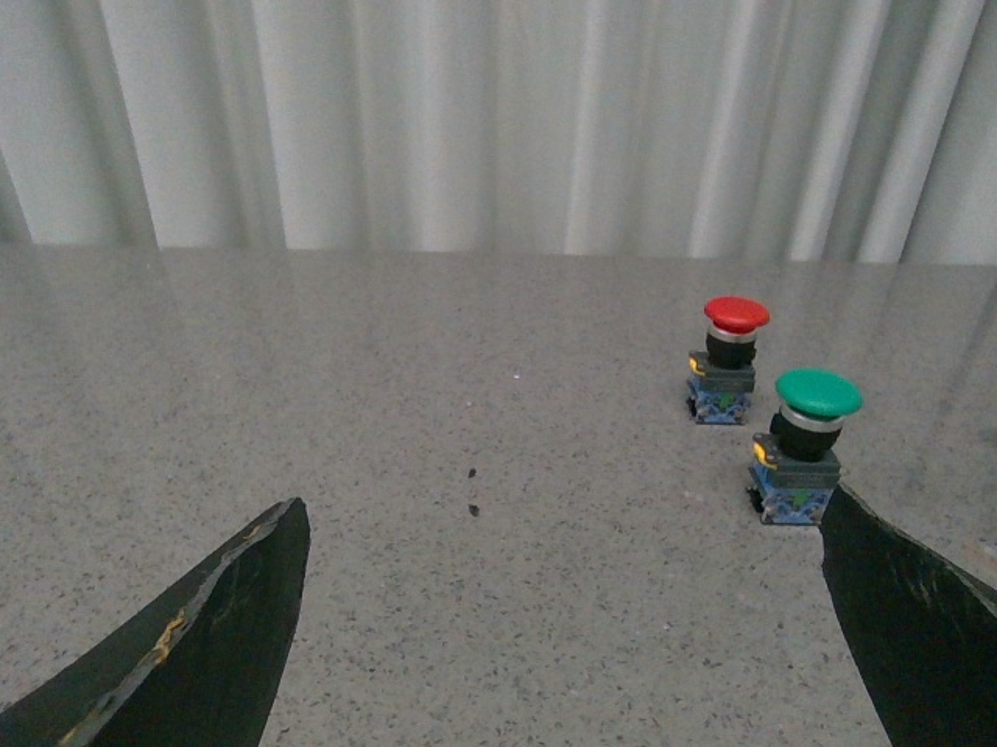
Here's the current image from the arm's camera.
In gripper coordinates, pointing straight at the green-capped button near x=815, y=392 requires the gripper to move down.
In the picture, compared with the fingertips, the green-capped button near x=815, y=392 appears higher.
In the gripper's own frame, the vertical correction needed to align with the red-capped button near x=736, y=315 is 81 mm down.
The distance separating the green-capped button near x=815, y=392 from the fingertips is 238 mm.
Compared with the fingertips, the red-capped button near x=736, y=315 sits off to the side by 134 mm to the right.
